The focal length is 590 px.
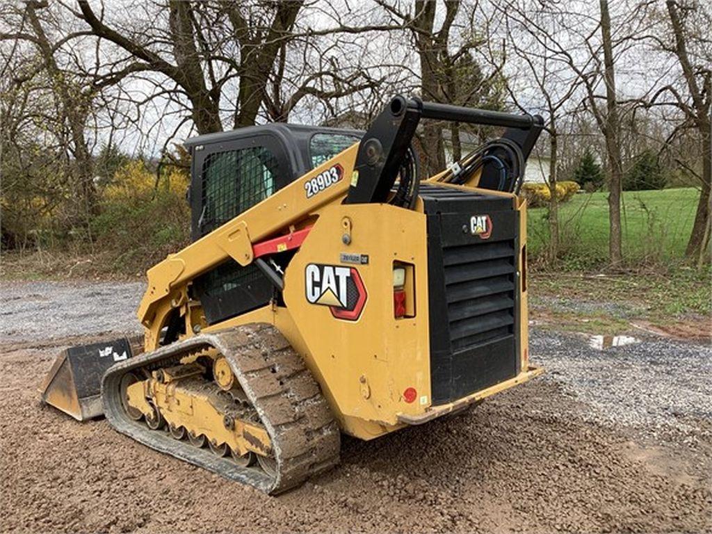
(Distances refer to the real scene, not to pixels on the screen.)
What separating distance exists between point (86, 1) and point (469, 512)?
44.5 feet

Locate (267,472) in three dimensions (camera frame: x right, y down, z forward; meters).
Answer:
(-0.52, 1.20, 3.48)

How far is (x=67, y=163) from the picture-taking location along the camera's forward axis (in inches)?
575

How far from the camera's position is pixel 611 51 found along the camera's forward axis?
10.5m

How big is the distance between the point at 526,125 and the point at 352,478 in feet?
7.78

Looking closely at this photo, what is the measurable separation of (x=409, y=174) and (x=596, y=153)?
9.64 meters

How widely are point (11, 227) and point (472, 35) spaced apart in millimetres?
13561

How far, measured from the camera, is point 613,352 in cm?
628

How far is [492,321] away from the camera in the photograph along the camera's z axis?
11.2ft

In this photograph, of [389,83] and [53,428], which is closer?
[53,428]

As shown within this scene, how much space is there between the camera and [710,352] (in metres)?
6.24

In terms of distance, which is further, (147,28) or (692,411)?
(147,28)

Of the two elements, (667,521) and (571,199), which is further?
(571,199)

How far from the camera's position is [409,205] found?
9.72 feet

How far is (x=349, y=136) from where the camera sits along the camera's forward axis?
4.25 metres

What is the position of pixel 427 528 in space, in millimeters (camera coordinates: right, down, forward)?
(363, 1320, 2998)

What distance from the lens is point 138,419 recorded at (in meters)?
4.57

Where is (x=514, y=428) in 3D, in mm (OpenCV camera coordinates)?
(1144, 1164, 4281)

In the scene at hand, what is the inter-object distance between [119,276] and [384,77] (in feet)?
25.3

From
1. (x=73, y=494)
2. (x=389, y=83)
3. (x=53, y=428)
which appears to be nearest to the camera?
(x=73, y=494)

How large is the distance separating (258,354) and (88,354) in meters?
2.20

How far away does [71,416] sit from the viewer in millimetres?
4781

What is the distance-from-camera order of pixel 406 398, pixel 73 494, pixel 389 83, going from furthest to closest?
1. pixel 389 83
2. pixel 73 494
3. pixel 406 398
